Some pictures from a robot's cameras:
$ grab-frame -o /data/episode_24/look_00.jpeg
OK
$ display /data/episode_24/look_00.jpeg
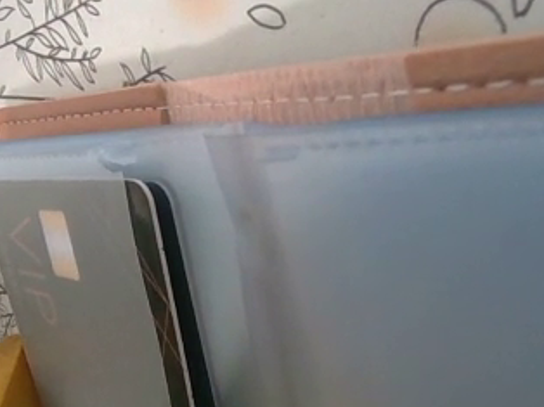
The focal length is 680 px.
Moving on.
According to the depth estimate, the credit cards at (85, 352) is 0.108m from the camera.
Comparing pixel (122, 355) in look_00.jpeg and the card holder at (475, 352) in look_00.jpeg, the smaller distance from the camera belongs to the card holder at (475, 352) in look_00.jpeg.
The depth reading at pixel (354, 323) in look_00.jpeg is 0.073m.
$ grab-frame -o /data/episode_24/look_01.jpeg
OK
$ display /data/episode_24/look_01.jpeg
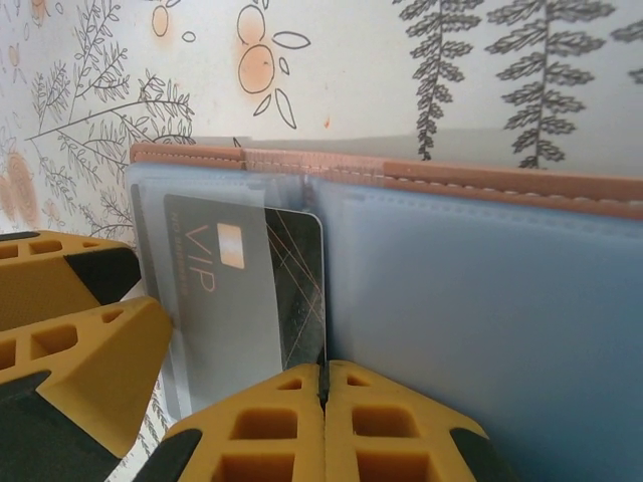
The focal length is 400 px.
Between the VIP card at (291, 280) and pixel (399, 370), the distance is 0.030m.
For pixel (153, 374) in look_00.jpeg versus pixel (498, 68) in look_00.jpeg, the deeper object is pixel (153, 374) in look_00.jpeg.
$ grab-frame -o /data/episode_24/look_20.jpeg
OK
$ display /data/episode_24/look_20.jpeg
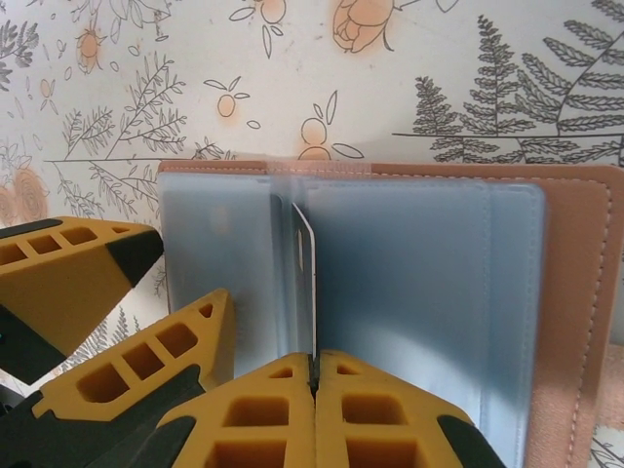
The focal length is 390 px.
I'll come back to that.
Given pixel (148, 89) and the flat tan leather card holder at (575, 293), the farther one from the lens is pixel (148, 89).
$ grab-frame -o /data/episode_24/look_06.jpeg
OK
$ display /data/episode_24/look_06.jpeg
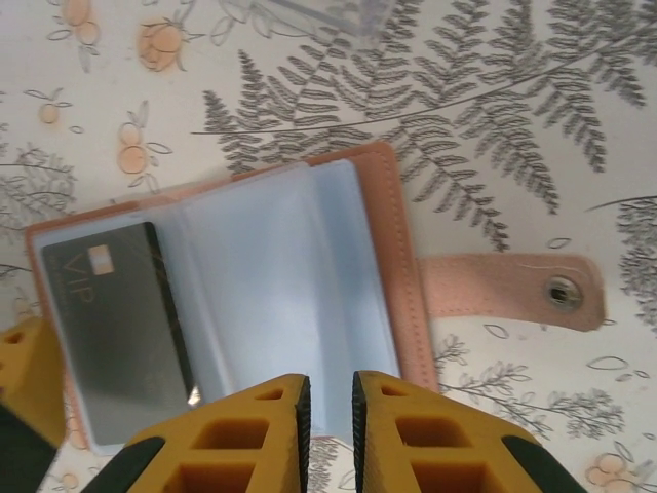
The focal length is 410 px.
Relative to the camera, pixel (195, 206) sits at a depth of 0.150m.
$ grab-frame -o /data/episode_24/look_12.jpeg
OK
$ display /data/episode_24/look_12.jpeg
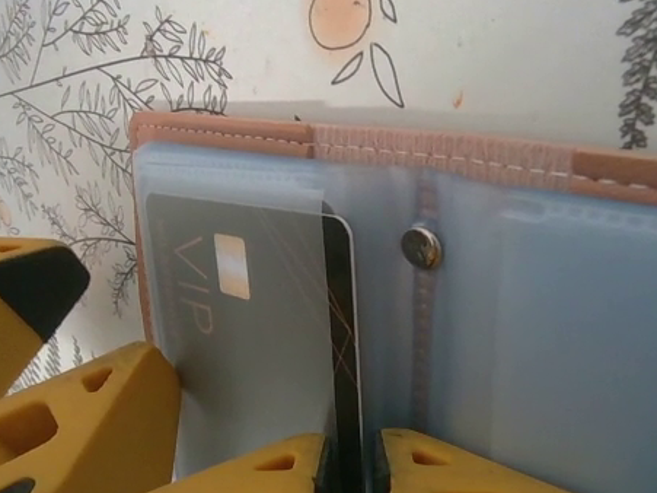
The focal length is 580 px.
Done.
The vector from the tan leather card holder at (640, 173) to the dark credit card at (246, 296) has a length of 0.065m.
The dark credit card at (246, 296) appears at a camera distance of 0.102m.
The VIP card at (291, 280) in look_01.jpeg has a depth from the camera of 0.091m.
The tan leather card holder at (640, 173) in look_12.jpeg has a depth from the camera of 0.064m.
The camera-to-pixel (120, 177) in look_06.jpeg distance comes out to 0.162m.
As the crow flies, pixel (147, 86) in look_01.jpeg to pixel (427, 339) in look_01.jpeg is 0.115m.
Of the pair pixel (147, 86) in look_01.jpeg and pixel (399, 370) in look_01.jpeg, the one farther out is pixel (147, 86) in look_01.jpeg.
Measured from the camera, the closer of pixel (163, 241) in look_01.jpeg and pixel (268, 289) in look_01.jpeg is pixel (268, 289) in look_01.jpeg.
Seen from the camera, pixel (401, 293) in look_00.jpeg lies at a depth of 0.069m.
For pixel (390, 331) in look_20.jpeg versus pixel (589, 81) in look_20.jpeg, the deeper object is pixel (390, 331) in look_20.jpeg.
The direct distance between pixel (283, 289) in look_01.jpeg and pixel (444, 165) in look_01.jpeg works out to 0.046m.
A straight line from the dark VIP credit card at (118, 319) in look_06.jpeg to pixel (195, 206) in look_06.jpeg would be 0.055m long.
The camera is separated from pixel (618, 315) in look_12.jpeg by 0.068m.
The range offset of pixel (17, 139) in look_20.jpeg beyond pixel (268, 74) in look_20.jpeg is 0.106m.
